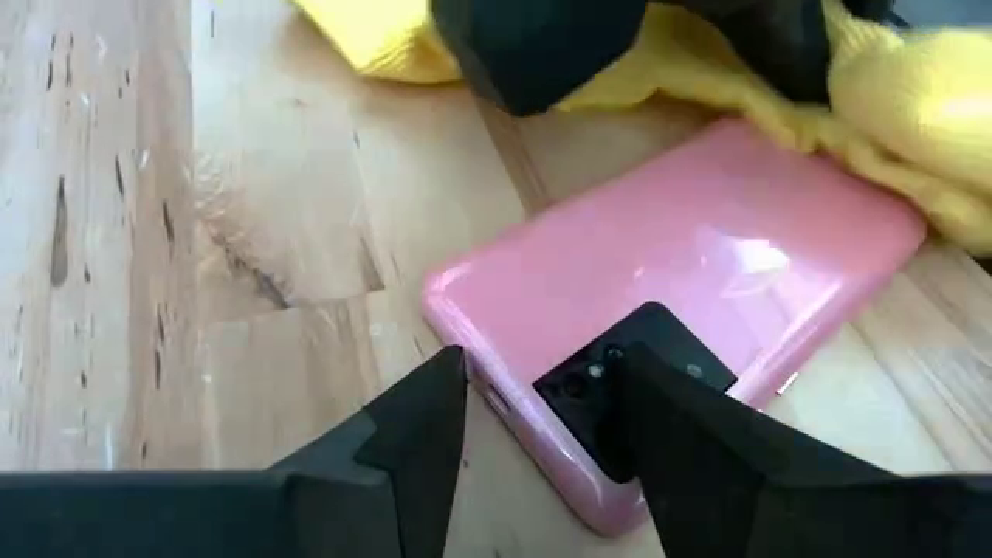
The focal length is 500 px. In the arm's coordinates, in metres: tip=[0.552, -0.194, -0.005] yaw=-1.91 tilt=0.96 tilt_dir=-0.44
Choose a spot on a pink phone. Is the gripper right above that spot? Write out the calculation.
Pink phone: at (738, 233)
Spot straight below the gripper: (546, 371)
Offset right in the picture ≈ 0.050 m
Offset up in the picture ≈ 0.036 m
Picture right, in the arm's axes = (cos(yaw), sin(yaw)) = (cos(-1.91), sin(-1.91)) = (-0.333, -0.943)
Picture up, in the arm's axes = (-sin(yaw), cos(yaw)) = (0.943, -0.333)
Move = offset right × picture right + offset up × picture up = 0.050 × (-0.333, -0.943) + 0.036 × (0.943, -0.333) = (0.017, -0.059) m
Goal = tip + move = (0.552, -0.194) + (0.017, -0.059) = (0.569, -0.253) m
Length of the move = √(0.017² + (-0.059)²) = 0.061 m
Lined up (within 0.02 m)? 0.061 ≥ 0.02, so no
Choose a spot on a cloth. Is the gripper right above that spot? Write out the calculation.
Cloth: at (904, 129)
Spot straight below the gripper: (546, 371)
Offset right in the picture ≈ 0.089 m
Offset up in the picture ≈ 0.056 m
Picture right, in the arm's axes = (cos(yaw), sin(yaw)) = (cos(-1.91), sin(-1.91)) = (-0.333, -0.943)
Picture up, in the arm's axes = (-sin(yaw), cos(yaw)) = (0.943, -0.333)
Move = offset right × picture right + offset up × picture up = 0.089 × (-0.333, -0.943) + 0.056 × (0.943, -0.333) = (0.023, -0.103) m
Goal = tip + move = (0.552, -0.194) + (0.023, -0.103) = (0.575, -0.297) m
Length of the move = √(0.023² + (-0.103)²) = 0.106 m
Lined up (within 0.02 m)? 0.106 ≥ 0.02, so no
